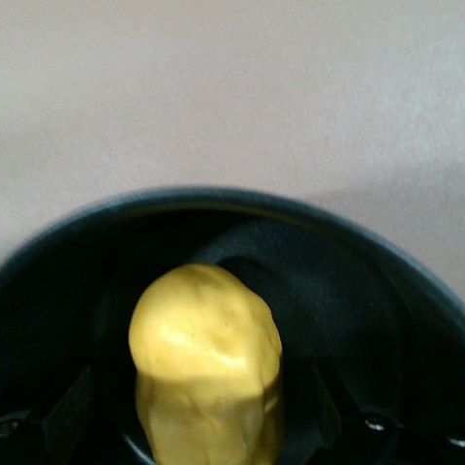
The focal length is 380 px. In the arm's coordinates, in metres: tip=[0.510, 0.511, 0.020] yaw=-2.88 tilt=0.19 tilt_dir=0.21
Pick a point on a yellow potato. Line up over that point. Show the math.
Yellow potato: at (204, 359)
Going straight down, the gripper lands at: (203, 370)
Error right in the picture ≈ 0.009 m
Error up in the picture ≈ 0.019 m
Picture right, in the arm's axes = (cos(yaw), sin(yaw)) = (cos(-2.88), sin(-2.88)) = (-0.966, -0.259)
Picture up, in the arm's axes = (-sin(yaw), cos(yaw)) = (0.259, -0.966)
Move = error right × picture right + error up × picture up = 0.009 × (-0.966, -0.259) + 0.019 × (0.259, -0.966) = (-0.004, -0.021) m
New position = tip + move = (0.510, 0.511) + (-0.004, -0.021) = (0.506, 0.490) m
Length of the move = √((-0.004)² + (-0.021)²) = 0.021 m
Lined up before the move (within 0.02 m)? 0.021 ≥ 0.02, so no
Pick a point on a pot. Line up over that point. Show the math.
Pot: at (206, 198)
Going straight down, the gripper lands at: (203, 370)
Error right in the picture ≈ 0.019 m
Error up in the picture ≈ 0.076 m
Picture right, in the arm's axes = (cos(yaw), sin(yaw)) = (cos(-2.88), sin(-2.88)) = (-0.966, -0.259)
Picture up, in the arm's axes = (-sin(yaw), cos(yaw)) = (0.259, -0.966)
Move = error right × picture right + error up × picture up = 0.019 × (-0.966, -0.259) + 0.076 × (0.259, -0.966) = (0.001, -0.078) m
New position = tip + move = (0.510, 0.511) + (0.001, -0.078) = (0.511, 0.433) m
Length of the move = √(0.001² + (-0.078)²) = 0.078 m
Lined up before the move (within 0.02 m)? 0.078 ≥ 0.02, so no
